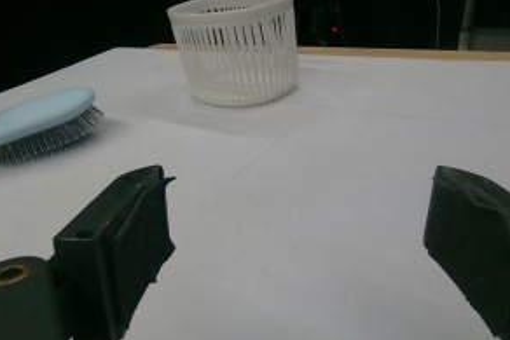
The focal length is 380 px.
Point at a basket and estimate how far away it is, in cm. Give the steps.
Position in the image: (234, 49)
Opposite edges: (177, 43), (296, 33)
Size in the image = √((296 − 177)² + (43 − 33)²) = 119 px
Physical size ≈ 11.7 cm
Depth = focal length × physical size ÷ size in the image = 380 × 11.7 ÷ 119 = 37.4 cm
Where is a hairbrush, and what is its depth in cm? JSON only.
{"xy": [37, 114], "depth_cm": 35.0}
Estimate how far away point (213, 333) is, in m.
0.175
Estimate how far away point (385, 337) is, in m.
0.162
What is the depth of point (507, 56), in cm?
44.7
